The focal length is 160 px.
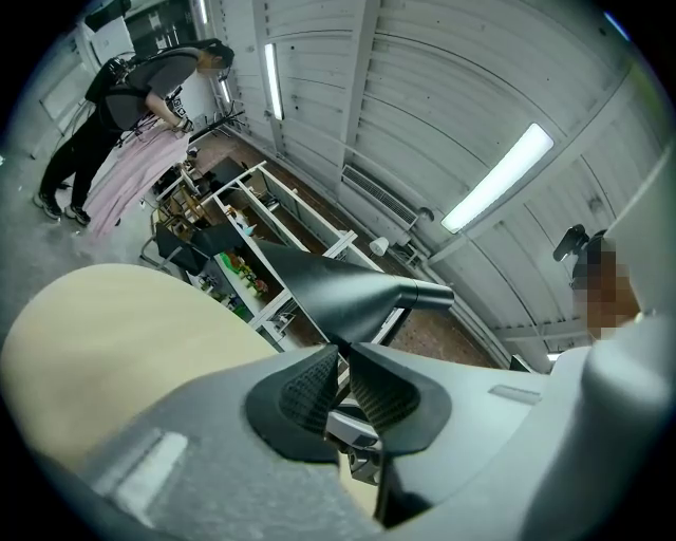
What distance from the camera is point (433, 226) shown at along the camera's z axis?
1.952 m

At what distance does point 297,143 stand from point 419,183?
2613mm

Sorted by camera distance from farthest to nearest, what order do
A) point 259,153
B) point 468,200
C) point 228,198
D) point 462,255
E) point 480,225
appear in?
point 259,153 → point 228,198 → point 462,255 → point 480,225 → point 468,200

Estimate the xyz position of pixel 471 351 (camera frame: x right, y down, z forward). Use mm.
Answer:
(2254, 1438, 2074)

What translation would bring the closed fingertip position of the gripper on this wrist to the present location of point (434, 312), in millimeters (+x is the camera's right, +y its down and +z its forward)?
(1505, 663, 2161)

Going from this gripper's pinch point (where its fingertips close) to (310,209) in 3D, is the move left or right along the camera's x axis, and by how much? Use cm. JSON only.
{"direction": "left", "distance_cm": 38.5}

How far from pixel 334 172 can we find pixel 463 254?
248.6cm

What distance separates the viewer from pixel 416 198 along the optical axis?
1871mm

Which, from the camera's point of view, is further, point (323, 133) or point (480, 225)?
point (323, 133)

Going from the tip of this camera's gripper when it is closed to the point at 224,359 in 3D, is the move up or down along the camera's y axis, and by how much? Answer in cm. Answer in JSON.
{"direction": "down", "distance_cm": 23.9}

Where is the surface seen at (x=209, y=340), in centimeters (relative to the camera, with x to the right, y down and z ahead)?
(-41.7, 23.7, 40.2)

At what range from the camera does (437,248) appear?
6.986 ft

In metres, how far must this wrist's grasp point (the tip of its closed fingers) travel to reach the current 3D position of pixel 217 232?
1.946

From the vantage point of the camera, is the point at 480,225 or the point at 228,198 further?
the point at 228,198

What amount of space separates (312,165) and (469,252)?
3.208m

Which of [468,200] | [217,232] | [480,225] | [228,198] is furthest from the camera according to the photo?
[228,198]

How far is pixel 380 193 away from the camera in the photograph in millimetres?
2000

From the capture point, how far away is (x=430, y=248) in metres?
2.252

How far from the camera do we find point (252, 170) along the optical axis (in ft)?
7.007

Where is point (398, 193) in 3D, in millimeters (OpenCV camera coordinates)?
(826, -1027, 2038)

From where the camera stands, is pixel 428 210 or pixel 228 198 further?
pixel 228 198

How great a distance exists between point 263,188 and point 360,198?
1.873m

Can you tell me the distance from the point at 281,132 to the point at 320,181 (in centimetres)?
145.0

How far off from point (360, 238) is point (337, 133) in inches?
65.85

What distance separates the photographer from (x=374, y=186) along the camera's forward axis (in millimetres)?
2000

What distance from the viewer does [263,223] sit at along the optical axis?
2.491 meters

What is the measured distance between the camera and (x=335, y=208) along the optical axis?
277.6cm
